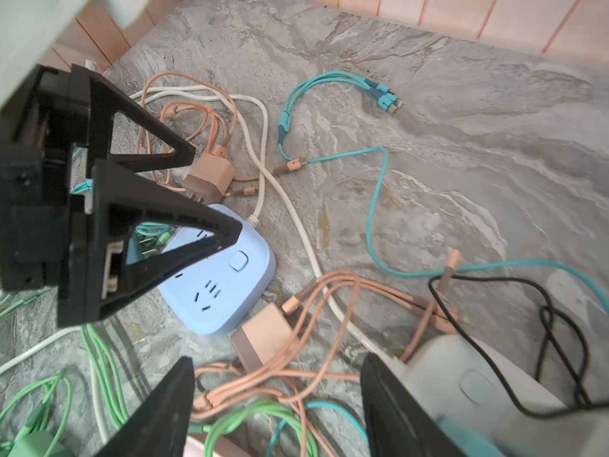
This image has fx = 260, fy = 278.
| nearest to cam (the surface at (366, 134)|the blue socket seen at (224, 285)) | blue socket seen at (224, 285) |
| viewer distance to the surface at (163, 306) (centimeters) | 25 |
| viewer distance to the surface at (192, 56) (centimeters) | 41 |
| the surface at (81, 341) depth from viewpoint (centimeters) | 24 |
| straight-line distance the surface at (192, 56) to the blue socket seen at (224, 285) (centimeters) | 39 |
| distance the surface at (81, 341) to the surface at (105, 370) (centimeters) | 5 |
